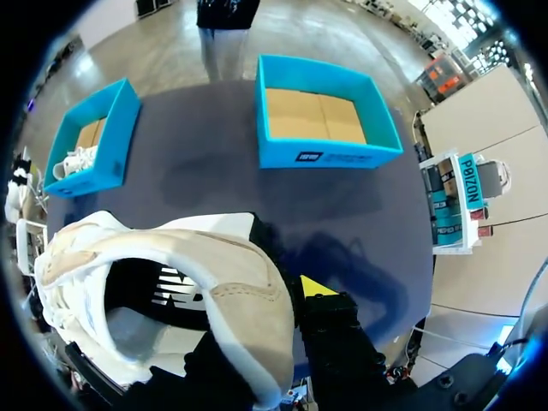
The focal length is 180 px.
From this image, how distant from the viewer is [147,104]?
388mm

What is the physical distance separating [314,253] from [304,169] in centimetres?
22.0

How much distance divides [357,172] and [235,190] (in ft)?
1.19

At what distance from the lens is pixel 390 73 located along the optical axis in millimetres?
2099

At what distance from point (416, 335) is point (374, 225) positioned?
6.894ft

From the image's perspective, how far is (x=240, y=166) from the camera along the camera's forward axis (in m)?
0.44

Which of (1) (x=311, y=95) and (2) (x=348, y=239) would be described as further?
(1) (x=311, y=95)

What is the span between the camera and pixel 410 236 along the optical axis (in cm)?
54.2

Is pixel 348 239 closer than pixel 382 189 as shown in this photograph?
Yes

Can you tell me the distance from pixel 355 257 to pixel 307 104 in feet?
1.62

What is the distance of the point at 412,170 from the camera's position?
59.3 centimetres

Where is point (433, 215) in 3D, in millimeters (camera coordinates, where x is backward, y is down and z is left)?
(-1163, 40, -1263)

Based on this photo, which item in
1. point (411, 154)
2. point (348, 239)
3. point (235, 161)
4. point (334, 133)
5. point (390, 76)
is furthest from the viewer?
point (390, 76)

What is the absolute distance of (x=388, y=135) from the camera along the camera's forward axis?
441mm

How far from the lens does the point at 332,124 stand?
517mm

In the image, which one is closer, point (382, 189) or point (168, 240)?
point (168, 240)

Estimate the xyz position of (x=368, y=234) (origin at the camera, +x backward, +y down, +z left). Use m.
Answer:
(-0.494, 0.070, -0.245)

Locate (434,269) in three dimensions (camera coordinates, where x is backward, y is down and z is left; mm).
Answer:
(-1444, 663, -1679)

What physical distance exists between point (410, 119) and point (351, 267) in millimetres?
2630

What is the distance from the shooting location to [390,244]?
51.2 cm

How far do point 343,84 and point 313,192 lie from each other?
39.4 centimetres

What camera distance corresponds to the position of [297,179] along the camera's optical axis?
1.528 feet

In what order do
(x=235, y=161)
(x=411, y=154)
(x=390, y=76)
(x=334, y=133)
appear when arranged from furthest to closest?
(x=390, y=76), (x=411, y=154), (x=334, y=133), (x=235, y=161)
